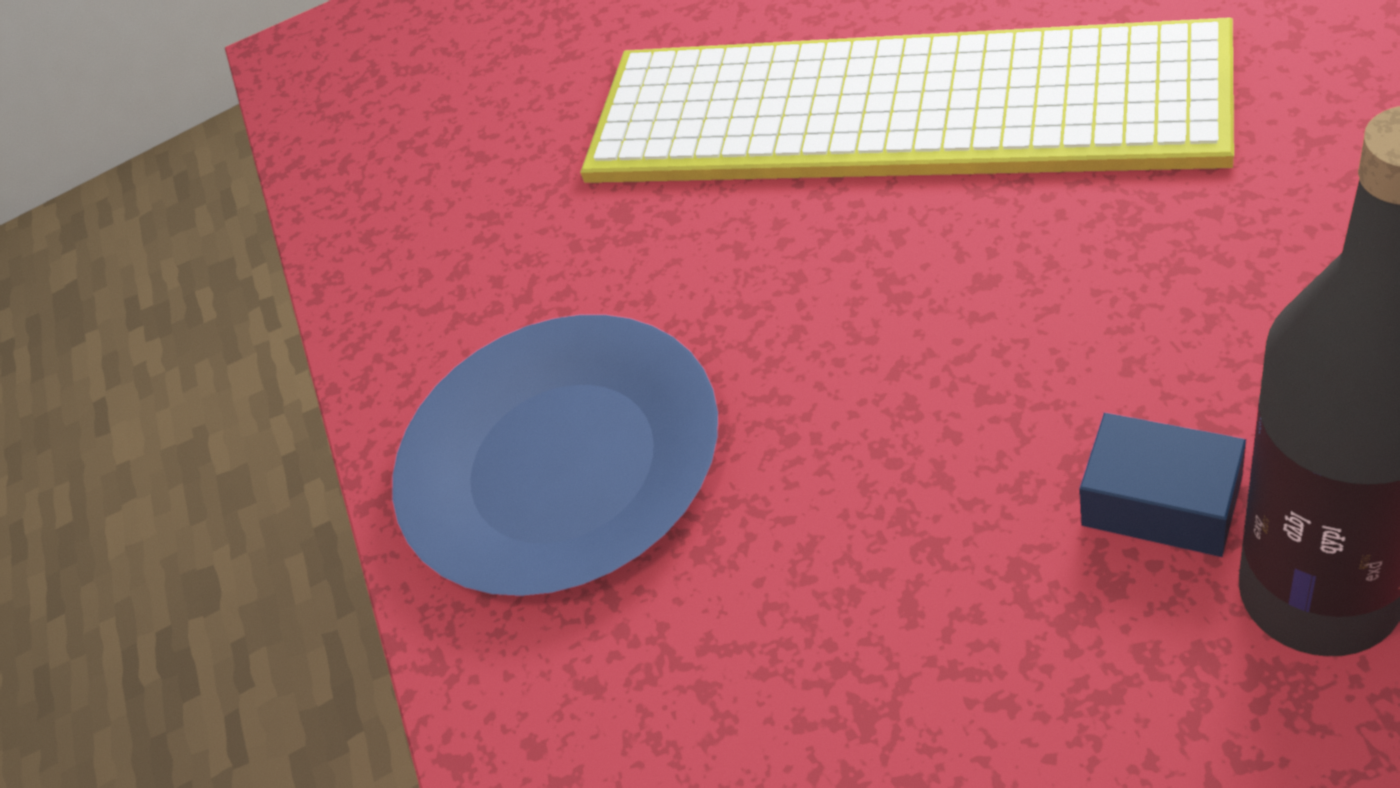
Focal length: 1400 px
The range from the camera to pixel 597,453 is 84.9 cm.
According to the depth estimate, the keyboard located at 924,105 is 94.7 cm from the camera.
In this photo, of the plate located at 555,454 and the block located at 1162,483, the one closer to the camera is the block.
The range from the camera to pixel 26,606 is 208.9 cm.
